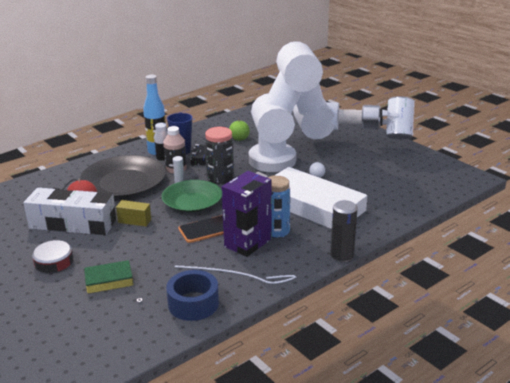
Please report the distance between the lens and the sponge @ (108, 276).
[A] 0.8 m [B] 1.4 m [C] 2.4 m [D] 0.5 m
B
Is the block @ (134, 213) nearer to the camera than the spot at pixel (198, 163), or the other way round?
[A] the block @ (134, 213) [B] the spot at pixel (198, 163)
A
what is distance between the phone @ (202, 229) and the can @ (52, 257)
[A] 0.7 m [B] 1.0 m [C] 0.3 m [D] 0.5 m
C
